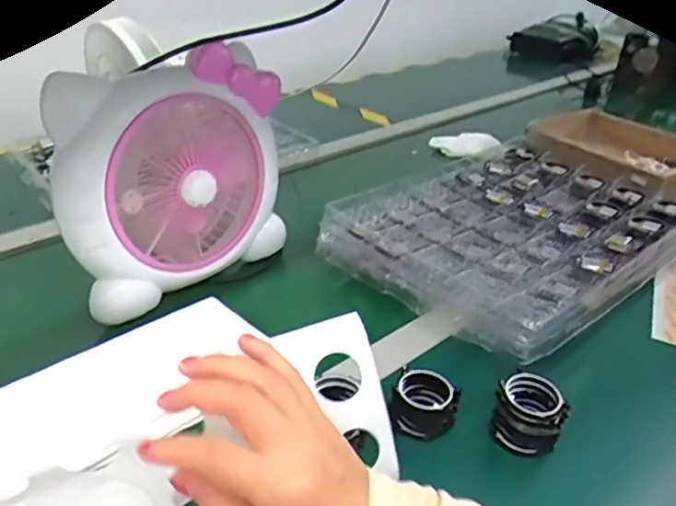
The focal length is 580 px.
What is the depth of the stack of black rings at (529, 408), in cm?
48.5
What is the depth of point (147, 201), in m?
0.576
